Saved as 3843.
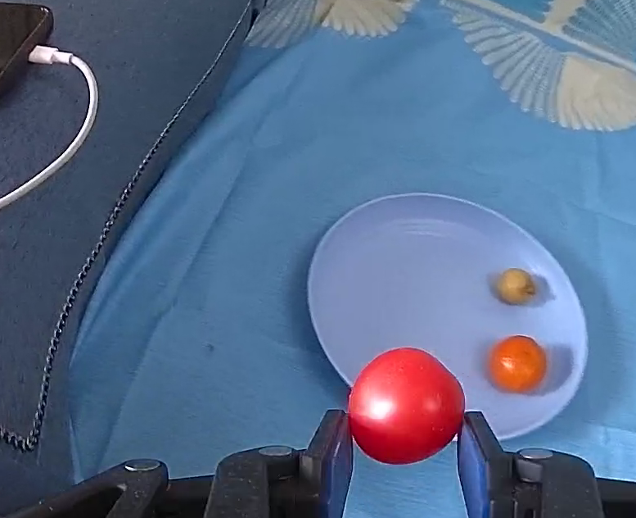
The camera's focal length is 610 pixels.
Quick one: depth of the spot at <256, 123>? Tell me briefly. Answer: The spot at <256, 123> sits 489 mm from the camera.
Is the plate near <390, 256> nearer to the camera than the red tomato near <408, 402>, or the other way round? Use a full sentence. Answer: Comparing how far the red tomato near <408, 402> and the plate near <390, 256> are from the camera, the nearer is the red tomato.
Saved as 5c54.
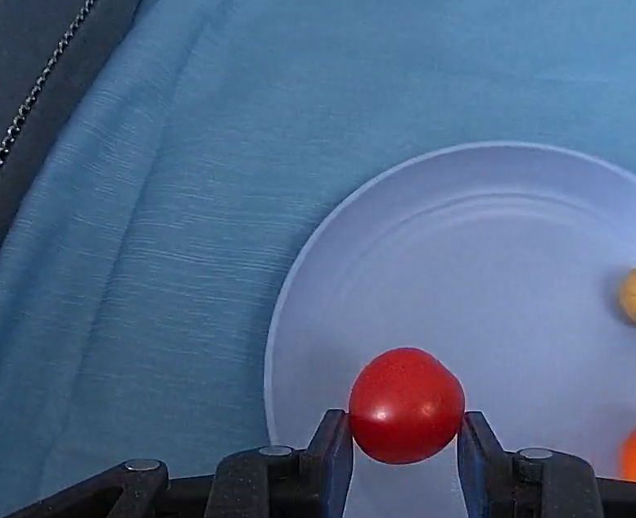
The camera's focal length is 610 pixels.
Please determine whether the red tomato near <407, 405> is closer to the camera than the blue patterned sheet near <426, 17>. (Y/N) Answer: Y
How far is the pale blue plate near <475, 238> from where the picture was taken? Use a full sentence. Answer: The pale blue plate near <475, 238> appears at a camera distance of 234 mm.
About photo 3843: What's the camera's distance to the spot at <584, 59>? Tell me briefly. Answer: The scene depth at the spot at <584, 59> is 617 mm.
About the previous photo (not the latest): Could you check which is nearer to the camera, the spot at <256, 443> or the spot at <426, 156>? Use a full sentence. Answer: Out of the spot at <256, 443> and the spot at <426, 156>, closest to the camera is the spot at <256, 443>.
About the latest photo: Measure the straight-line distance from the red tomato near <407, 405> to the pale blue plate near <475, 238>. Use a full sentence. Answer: Measured in 3D, the distance from the red tomato near <407, 405> to the pale blue plate near <475, 238> is 115 mm.
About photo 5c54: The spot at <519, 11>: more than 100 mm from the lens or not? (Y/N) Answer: Y
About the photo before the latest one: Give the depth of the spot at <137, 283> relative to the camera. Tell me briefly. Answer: The scene depth at the spot at <137, 283> is 389 mm.
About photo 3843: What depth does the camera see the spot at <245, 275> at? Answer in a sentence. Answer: The distance from the camera to the spot at <245, 275> comes out to 407 mm.
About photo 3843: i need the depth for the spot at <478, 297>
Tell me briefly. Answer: The scene depth at the spot at <478, 297> is 418 mm.
